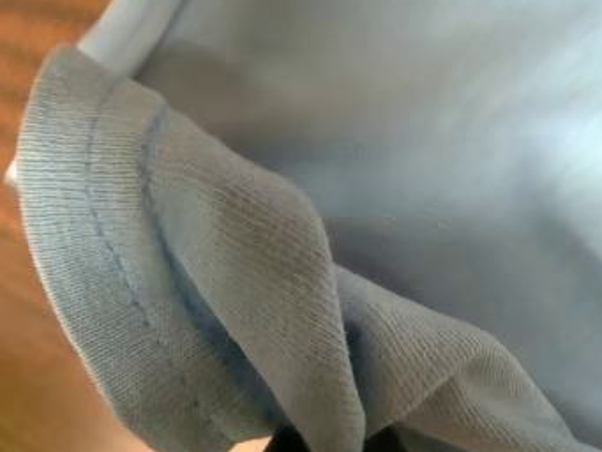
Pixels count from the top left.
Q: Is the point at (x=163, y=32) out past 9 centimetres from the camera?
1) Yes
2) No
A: 1) Yes
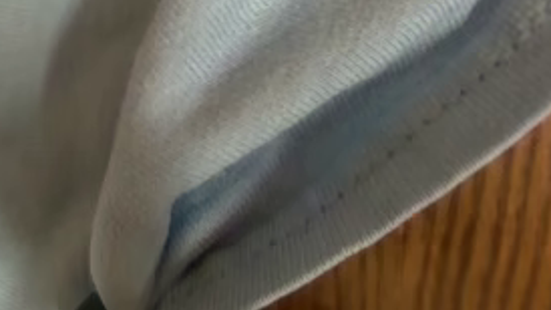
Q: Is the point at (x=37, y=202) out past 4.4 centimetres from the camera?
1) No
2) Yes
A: 2) Yes
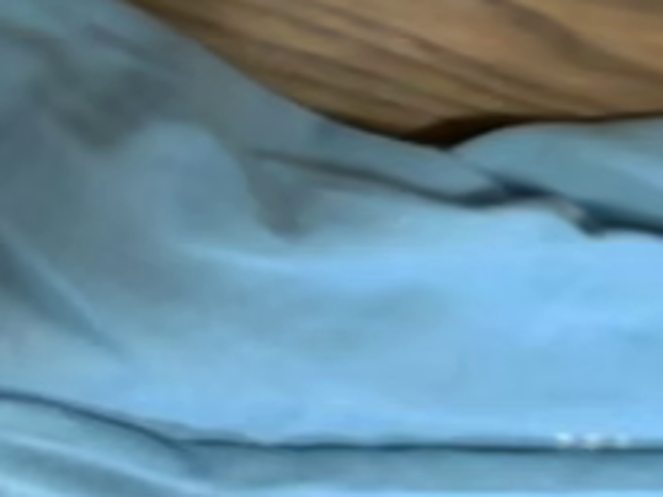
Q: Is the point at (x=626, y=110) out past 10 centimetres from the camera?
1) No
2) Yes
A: 2) Yes
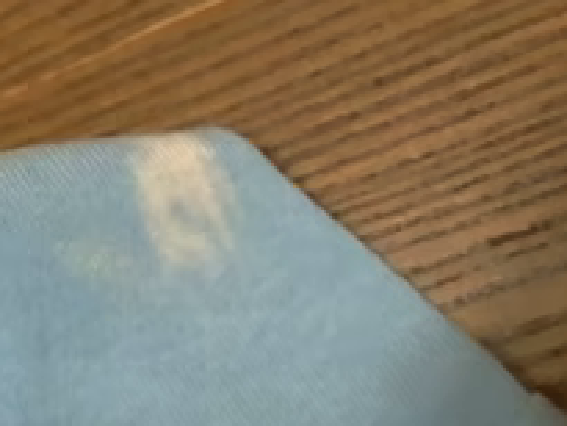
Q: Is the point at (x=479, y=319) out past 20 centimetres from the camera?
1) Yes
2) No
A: 2) No
